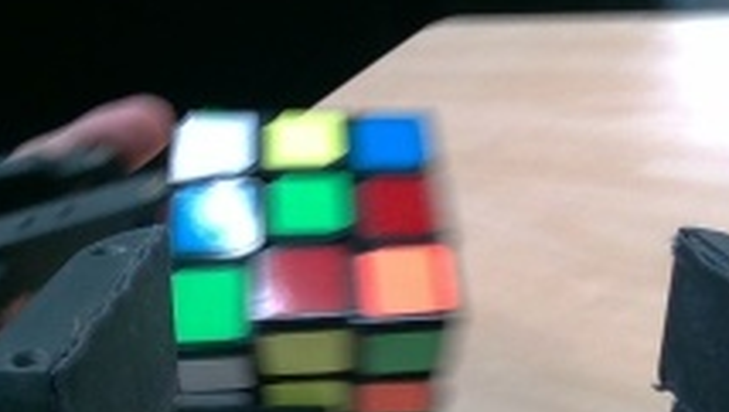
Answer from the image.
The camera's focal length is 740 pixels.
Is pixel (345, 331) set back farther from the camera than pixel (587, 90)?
no
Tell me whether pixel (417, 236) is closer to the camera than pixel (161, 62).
yes
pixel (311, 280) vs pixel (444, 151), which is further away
pixel (444, 151)
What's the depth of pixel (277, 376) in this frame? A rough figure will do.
15 centimeters
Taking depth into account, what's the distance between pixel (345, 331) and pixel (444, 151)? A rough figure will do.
34 centimeters
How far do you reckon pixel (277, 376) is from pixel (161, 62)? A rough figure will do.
113 centimeters
